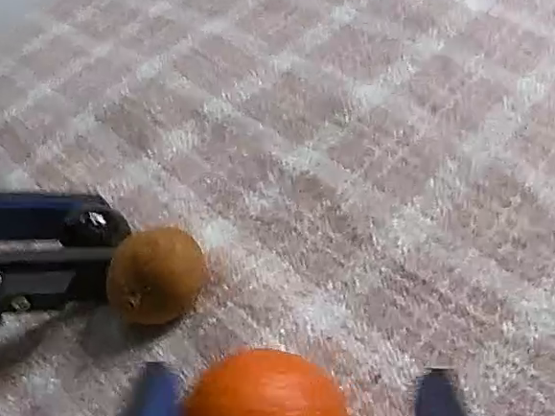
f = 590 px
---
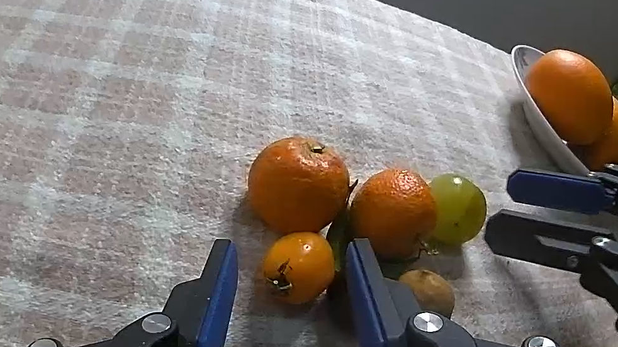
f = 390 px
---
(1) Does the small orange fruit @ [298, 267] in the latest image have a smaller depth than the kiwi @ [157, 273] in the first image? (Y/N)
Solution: Y.
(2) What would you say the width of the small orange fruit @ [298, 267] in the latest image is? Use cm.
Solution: 2.4 centimeters.
